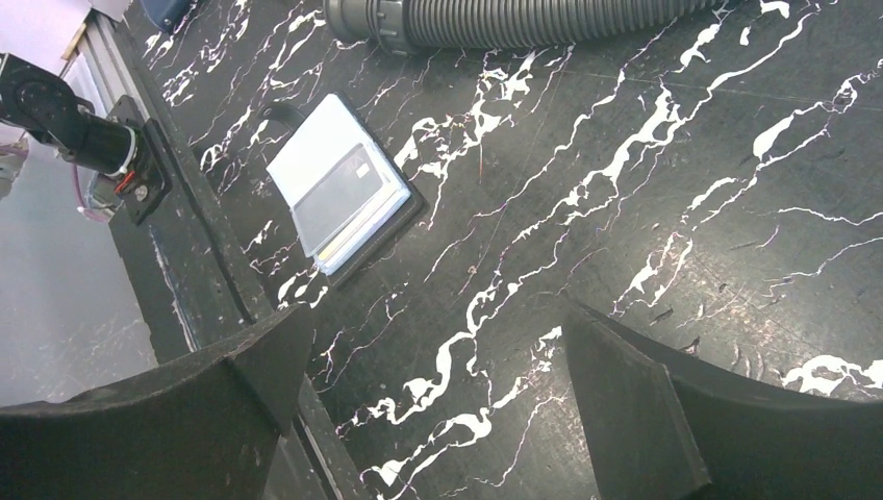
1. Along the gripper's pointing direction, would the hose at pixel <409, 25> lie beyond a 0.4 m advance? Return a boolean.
False
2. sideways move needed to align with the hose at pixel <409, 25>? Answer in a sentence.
The side-to-side move that centers the gripper on the hose at pixel <409, 25> is 1.8 cm left.
